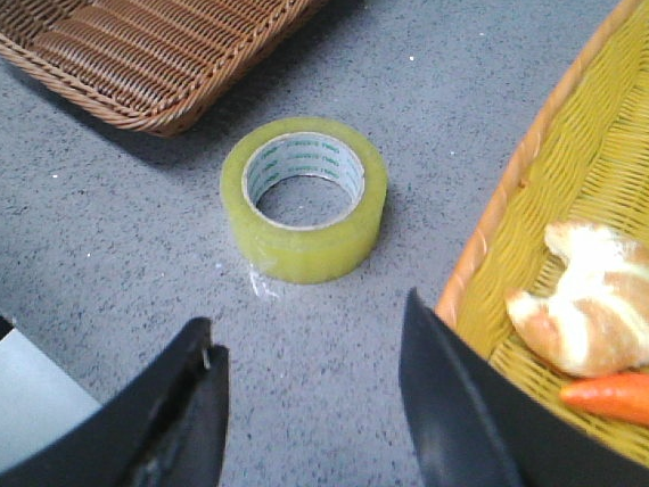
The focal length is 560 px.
Horizontal alignment with the carrot requires moving which way, left or right? Answer in JSON.
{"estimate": "right"}
what's the forward distance to the carrot from the fingertips along the gripper's axis
Measure in millimetres. Answer in JSON.
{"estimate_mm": 143}
Quick one: fingertip distance to the tape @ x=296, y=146? Measure in millimetres. Answer in JSON.
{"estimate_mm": 295}
Give the up/down error between the gripper's forward axis and the carrot, measured in the wrist camera view. Measure in millimetres. Answer in JSON. Use signs: + is up.
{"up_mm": -127}
